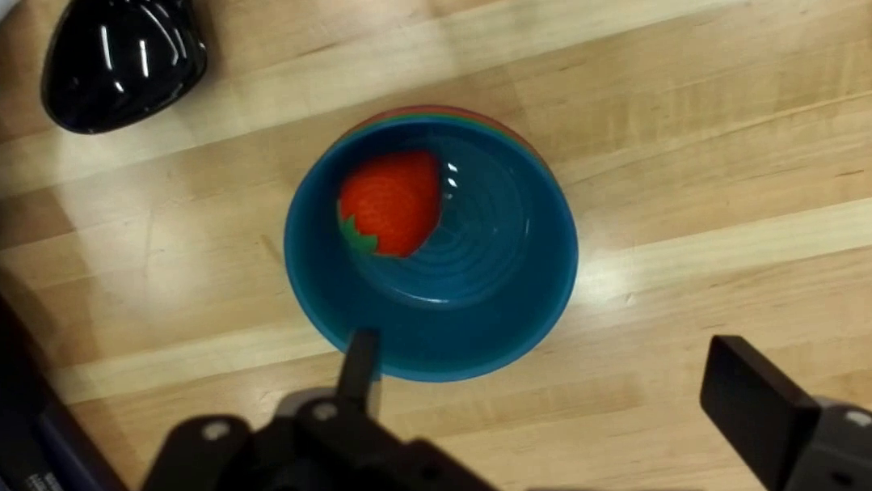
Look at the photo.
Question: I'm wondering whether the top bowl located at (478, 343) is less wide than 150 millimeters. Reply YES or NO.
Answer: YES.

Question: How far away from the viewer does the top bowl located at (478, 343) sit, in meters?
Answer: Roughly 0.286 meters from the viewpoint.

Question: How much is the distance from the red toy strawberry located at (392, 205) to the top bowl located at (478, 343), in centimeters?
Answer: About 8.2 centimeters, straight-line.

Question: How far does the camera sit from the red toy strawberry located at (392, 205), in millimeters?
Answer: It's about 248 millimeters away.

